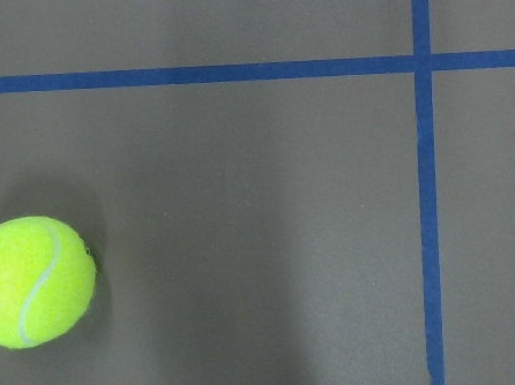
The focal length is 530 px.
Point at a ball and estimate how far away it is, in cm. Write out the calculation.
Pixel: (25, 282)
Endpoints: (1, 224), (48, 341)
Apparent size = √((48 - 1)² + (341 - 224)²) = 126 px
Actual size ≈ 6.6 cm
Depth = focal length × actual size / apparent size = 530 × 6.6 / 126 = 27.8 cm
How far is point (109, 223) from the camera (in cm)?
32.7
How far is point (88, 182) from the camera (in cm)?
32.7
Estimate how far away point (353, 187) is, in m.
0.320
